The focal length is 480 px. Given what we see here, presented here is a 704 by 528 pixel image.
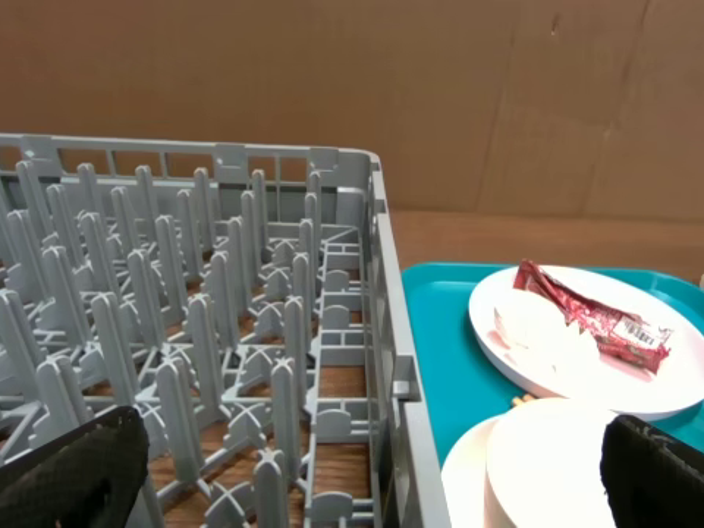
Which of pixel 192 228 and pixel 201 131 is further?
pixel 201 131

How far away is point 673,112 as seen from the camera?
0.551 meters

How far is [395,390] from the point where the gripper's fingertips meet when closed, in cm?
13.2

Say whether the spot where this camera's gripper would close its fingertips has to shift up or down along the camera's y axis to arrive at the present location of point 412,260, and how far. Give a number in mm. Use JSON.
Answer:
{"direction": "up", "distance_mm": 38}

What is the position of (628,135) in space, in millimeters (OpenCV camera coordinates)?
(341, -159, 567)

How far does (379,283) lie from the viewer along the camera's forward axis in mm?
301

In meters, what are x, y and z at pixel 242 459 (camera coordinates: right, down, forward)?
(-0.065, 0.116, 0.285)

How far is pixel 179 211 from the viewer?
44.7cm

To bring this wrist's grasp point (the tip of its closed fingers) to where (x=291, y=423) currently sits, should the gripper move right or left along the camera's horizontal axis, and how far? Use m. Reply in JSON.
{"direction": "left", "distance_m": 0.034}

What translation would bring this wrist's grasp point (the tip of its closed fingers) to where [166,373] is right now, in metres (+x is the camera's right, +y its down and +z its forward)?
(-0.087, 0.015, 0.123)

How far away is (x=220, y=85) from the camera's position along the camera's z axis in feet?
1.781

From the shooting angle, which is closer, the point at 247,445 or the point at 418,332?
the point at 247,445

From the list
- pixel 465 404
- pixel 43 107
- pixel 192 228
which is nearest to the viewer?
pixel 465 404

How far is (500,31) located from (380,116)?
0.159 m

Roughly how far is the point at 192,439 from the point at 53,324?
17.6 cm

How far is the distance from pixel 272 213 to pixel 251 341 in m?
0.191

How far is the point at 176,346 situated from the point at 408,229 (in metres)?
0.310

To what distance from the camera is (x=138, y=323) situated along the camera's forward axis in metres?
0.347

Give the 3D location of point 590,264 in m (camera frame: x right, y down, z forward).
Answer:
(0.263, 0.001, 0.510)

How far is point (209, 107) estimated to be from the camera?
1.823 feet

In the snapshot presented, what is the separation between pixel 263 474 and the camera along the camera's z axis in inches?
6.88

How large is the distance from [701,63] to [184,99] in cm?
59.6

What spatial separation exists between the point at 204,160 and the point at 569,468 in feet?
1.461

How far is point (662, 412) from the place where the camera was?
299mm

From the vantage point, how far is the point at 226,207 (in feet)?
1.654

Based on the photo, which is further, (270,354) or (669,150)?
(669,150)

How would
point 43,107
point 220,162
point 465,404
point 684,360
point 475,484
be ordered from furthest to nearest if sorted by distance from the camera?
point 43,107 > point 220,162 > point 684,360 > point 465,404 > point 475,484
